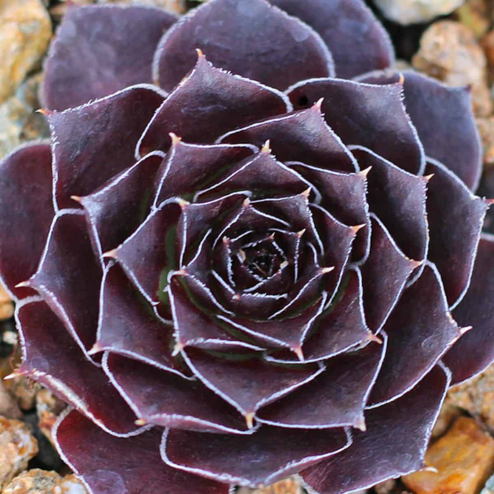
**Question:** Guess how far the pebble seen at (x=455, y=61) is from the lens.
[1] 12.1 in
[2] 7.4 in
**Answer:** 2

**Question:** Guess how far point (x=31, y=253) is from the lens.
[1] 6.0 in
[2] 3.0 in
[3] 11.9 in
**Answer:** 1

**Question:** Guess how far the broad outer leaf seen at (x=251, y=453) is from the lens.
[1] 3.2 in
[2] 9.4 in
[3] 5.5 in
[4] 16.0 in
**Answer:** 3

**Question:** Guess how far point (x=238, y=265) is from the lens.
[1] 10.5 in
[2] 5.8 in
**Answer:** 2

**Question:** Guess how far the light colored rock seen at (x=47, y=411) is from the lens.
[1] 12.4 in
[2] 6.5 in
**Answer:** 2

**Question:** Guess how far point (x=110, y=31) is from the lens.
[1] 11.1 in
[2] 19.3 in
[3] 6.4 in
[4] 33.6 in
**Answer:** 3

